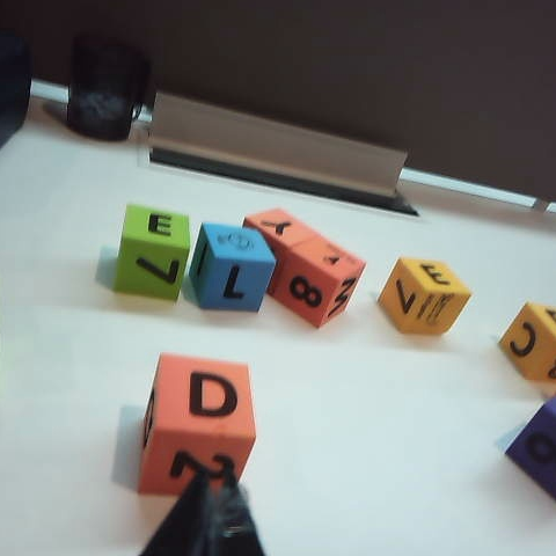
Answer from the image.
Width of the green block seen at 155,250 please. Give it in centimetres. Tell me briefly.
Just about 4.9cm.
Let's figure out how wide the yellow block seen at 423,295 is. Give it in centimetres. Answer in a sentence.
That'd be about 6.9cm.
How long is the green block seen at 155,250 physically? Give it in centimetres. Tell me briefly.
Somewhere around 6.9cm.
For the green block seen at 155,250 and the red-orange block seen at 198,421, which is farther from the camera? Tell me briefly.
Probably the green block.
